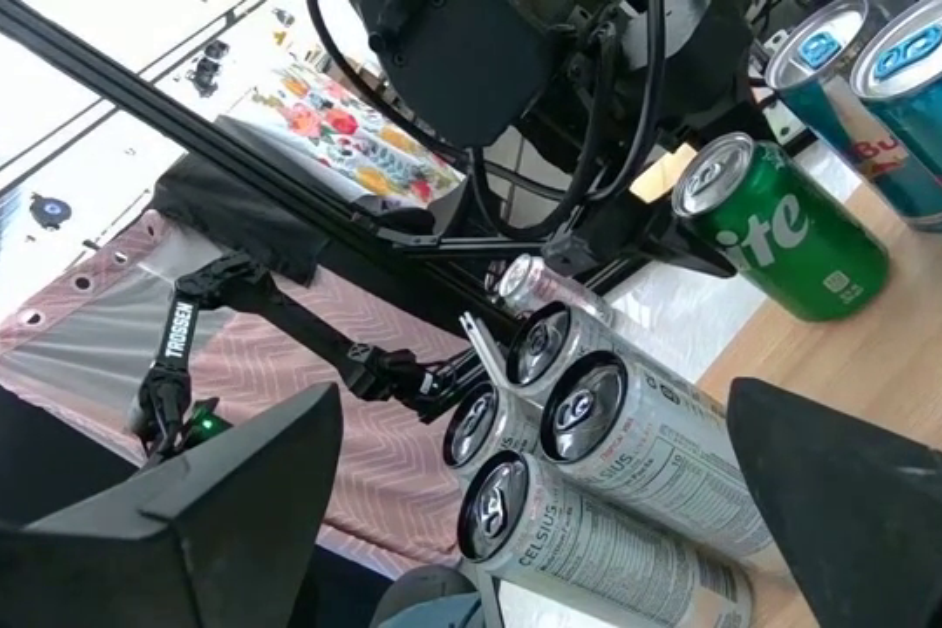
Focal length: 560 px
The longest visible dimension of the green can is 13.4 centimetres.
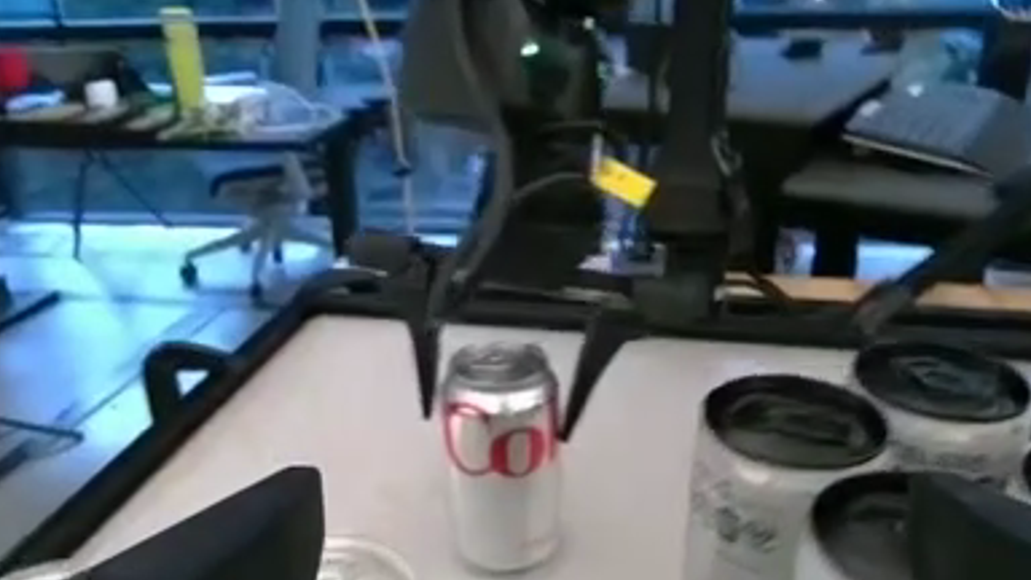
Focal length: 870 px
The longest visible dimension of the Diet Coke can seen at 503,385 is 13.1 centimetres.
